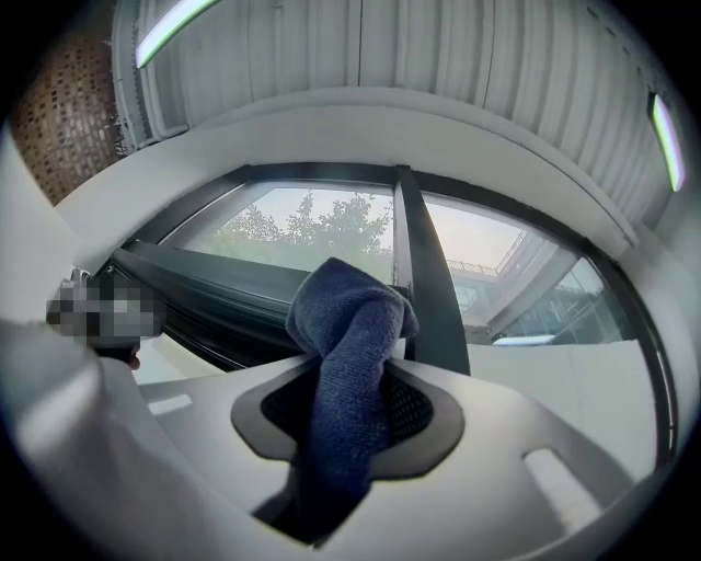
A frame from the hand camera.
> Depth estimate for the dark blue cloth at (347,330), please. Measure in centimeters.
Close to 8.9cm.
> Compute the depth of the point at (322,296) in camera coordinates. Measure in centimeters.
The point at (322,296) sits about 9.9cm away.
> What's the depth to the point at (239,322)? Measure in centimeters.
Approximately 15.3cm.
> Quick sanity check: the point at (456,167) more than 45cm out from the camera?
Yes.
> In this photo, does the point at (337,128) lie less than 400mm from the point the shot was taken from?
No.
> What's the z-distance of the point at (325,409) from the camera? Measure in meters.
Depth: 0.069m.
